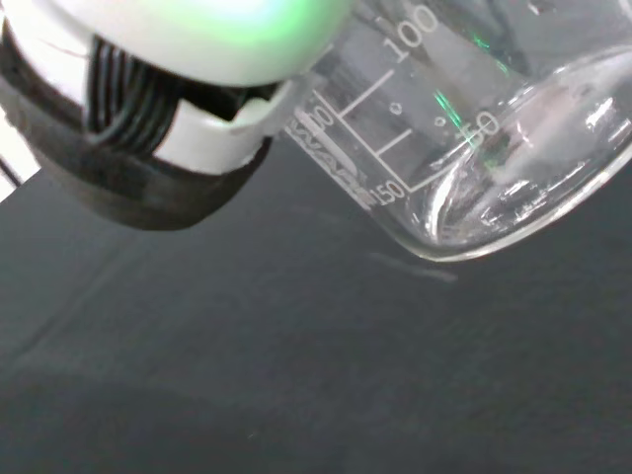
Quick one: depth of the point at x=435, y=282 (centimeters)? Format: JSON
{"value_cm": 30.6}
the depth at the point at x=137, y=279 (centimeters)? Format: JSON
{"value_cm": 41.0}
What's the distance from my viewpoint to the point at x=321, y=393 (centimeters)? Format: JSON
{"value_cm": 27.7}
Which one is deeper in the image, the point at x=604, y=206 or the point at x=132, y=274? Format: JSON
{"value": "point at x=132, y=274"}
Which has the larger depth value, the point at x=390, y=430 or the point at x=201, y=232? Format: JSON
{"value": "point at x=201, y=232"}
